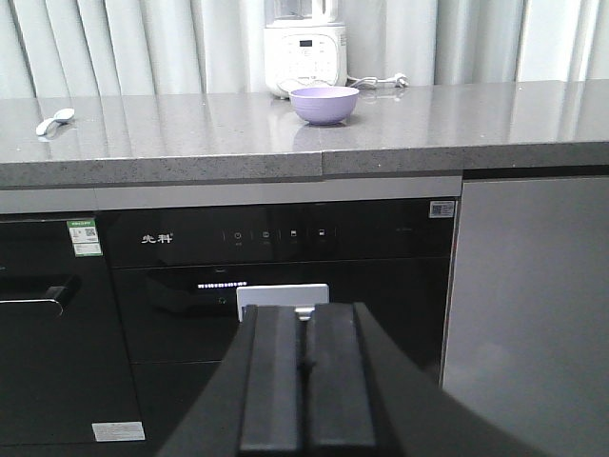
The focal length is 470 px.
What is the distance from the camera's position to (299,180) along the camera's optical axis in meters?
0.755

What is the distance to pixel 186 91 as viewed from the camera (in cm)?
132.6

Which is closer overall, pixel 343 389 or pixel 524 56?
pixel 343 389

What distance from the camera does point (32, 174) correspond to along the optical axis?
2.427 feet

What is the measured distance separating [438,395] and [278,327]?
37 mm

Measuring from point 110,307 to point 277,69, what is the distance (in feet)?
2.114

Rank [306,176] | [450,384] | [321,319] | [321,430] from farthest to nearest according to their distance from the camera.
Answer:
[450,384] → [306,176] → [321,319] → [321,430]

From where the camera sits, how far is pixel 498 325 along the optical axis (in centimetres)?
87.0

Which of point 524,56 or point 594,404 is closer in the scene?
point 594,404

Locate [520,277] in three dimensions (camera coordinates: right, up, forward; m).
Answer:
(0.374, -0.111, 0.835)

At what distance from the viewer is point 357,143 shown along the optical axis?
0.767 m

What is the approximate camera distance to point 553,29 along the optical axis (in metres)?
1.268

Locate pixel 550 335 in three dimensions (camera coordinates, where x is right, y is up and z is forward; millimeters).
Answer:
(449, -225, 883)

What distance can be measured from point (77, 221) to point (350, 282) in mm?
469

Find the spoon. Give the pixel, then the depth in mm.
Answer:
(56, 118), 959 mm

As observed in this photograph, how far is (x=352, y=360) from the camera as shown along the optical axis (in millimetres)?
92

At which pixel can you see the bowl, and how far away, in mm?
(324,104), 849 mm

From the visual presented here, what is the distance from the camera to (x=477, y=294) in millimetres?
844

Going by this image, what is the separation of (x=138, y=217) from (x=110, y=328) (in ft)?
0.757
